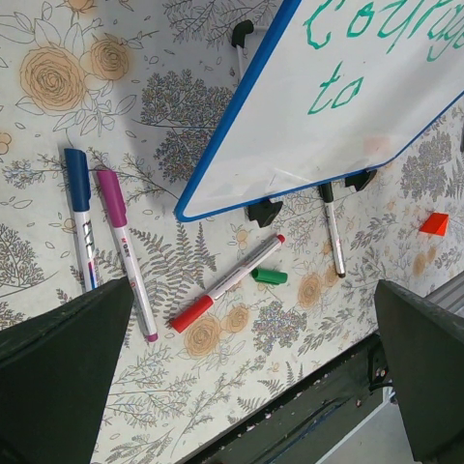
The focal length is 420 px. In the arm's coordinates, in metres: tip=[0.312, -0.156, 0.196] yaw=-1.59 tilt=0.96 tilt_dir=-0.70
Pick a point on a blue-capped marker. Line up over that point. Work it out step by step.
Blue-capped marker: pixel (74, 155)
Spot straight below the gripper: (74, 227)
Offset right in the picture ≈ 0.001 m
Offset up in the picture ≈ 0.047 m
Picture right, in the arm's axes = (cos(yaw), sin(yaw)) = (cos(-1.59), sin(-1.59)) = (-0.019, -1.000)
Picture up, in the arm's axes = (-sin(yaw), cos(yaw)) = (1.000, -0.019)
Move = offset right × picture right + offset up × picture up = 0.001 × (-0.019, -1.000) + 0.047 × (1.000, -0.019) = (0.047, -0.002) m
New position = tip + move = (0.312, -0.156) + (0.047, -0.002) = (0.359, -0.158) m
Length of the move = √(0.047² + (-0.002)²) = 0.047 m
Lined up before moving (within 0.02 m)? 0.047 ≥ 0.02, so no
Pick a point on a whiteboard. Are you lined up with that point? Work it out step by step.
Whiteboard: pixel (364, 65)
Spot straight below the gripper: (74, 227)
Offset right in the picture ≈ 0.139 m
Offset up in the picture ≈ 0.104 m
Picture right, in the arm's axes = (cos(yaw), sin(yaw)) = (cos(-1.59), sin(-1.59)) = (-0.019, -1.000)
Picture up, in the arm's axes = (-sin(yaw), cos(yaw)) = (1.000, -0.019)
Move = offset right × picture right + offset up × picture up = 0.139 × (-0.019, -1.000) + 0.104 × (1.000, -0.019) = (0.101, -0.141) m
New position = tip + move = (0.312, -0.156) + (0.101, -0.141) = (0.413, -0.297) m
Length of the move = √(0.101² + (-0.141)²) = 0.173 m
Lined up (within 0.02 m)? 0.173 ≥ 0.02, so no
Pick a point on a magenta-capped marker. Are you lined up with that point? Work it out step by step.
Magenta-capped marker: pixel (108, 179)
Spot straight below the gripper: (74, 227)
Offset right in the picture ≈ 0.023 m
Offset up in the picture ≈ 0.031 m
Picture right, in the arm's axes = (cos(yaw), sin(yaw)) = (cos(-1.59), sin(-1.59)) = (-0.019, -1.000)
Picture up, in the arm's axes = (-sin(yaw), cos(yaw)) = (1.000, -0.019)
Move = offset right × picture right + offset up × picture up = 0.023 × (-0.019, -1.000) + 0.031 × (1.000, -0.019) = (0.031, -0.024) m
New position = tip + move = (0.312, -0.156) + (0.031, -0.024) = (0.343, -0.180) m
Length of the move = √(0.031² + (-0.024)²) = 0.039 m
Lined up (within 0.02 m)? 0.039 ≥ 0.02, so no
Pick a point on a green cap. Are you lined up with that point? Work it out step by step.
Green cap: pixel (265, 275)
Spot straight below the gripper: (74, 227)
Offset right in the picture ≈ 0.177 m
Offset up in the picture ≈ -0.068 m
Picture right, in the arm's axes = (cos(yaw), sin(yaw)) = (cos(-1.59), sin(-1.59)) = (-0.019, -1.000)
Picture up, in the arm's axes = (-sin(yaw), cos(yaw)) = (1.000, -0.019)
Move = offset right × picture right + offset up × picture up = 0.177 × (-0.019, -1.000) + (-0.068) × (1.000, -0.019) = (-0.071, -0.176) m
New position = tip + move = (0.312, -0.156) + (-0.071, -0.176) = (0.241, -0.332) m
Length of the move = √((-0.071)² + (-0.176)²) = 0.190 m
Lined up (within 0.02 m)? 0.190 ≥ 0.02, so no
